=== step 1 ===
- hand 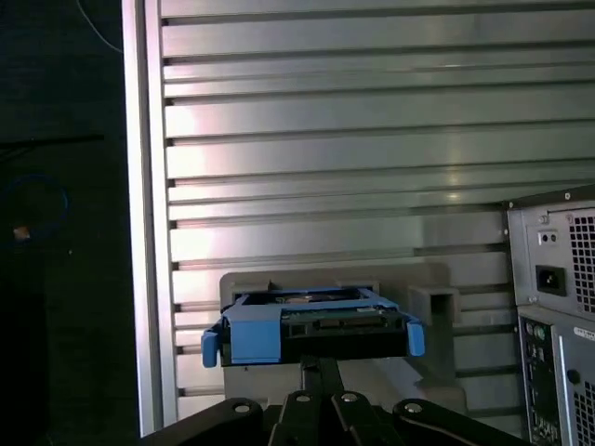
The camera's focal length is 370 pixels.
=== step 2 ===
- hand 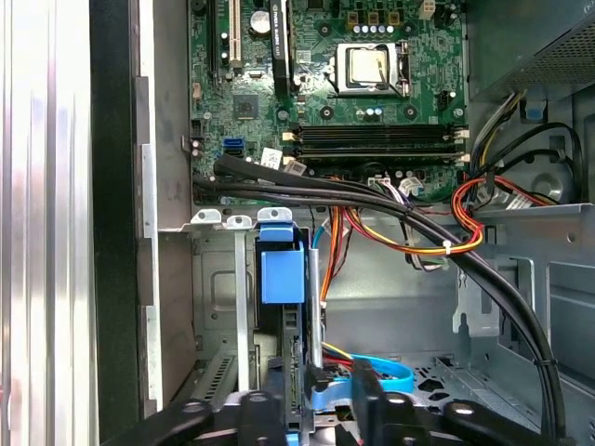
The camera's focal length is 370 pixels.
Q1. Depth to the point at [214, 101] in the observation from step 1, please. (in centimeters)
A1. 35.6

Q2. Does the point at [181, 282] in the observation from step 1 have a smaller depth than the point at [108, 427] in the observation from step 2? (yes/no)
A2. no

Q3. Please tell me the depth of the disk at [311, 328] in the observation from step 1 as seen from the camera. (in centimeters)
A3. 19.7

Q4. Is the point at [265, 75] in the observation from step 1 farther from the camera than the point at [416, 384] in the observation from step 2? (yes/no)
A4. yes

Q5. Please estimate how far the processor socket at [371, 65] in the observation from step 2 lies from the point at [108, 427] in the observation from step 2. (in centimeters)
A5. 32.0

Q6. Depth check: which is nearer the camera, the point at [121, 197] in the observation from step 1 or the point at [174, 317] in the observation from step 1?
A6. point at [174, 317] in the observation from step 1

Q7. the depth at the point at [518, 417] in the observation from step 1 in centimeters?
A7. 34.9

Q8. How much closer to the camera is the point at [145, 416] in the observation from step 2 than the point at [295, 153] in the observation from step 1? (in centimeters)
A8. 18.5

